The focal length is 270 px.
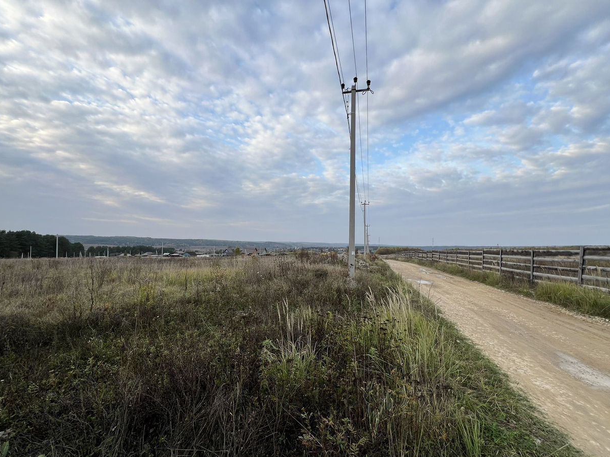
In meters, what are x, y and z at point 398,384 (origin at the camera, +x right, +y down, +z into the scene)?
(1.02, 1.70, 2.89)

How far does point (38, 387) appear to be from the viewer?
333cm

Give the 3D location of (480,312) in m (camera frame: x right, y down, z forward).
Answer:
(4.79, 2.32, 7.29)

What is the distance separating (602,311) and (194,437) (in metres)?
9.58

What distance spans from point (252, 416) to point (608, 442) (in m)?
3.32

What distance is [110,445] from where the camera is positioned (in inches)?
90.4

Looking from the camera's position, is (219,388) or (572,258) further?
(572,258)

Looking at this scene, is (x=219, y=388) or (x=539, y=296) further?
(x=539, y=296)

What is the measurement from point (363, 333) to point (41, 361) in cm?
499

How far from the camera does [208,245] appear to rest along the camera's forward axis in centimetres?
6893

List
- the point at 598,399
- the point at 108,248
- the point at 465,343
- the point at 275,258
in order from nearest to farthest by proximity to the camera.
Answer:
the point at 598,399 < the point at 465,343 < the point at 275,258 < the point at 108,248

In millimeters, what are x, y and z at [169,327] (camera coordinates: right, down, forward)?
(-2808, 2074, 5563)

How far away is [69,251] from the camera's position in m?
46.6

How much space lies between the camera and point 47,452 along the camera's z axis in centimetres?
229

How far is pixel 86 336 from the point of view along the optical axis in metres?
5.17

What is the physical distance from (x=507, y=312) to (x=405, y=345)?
5799mm

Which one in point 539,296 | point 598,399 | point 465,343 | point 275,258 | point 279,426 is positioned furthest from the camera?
point 275,258

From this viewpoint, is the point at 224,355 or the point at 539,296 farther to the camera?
the point at 539,296

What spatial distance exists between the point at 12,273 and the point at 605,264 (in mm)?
27203

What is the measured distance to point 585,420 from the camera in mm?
2801

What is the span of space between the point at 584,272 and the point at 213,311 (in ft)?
38.7

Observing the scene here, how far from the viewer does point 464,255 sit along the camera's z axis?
67.9ft

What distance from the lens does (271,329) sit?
14.5 ft
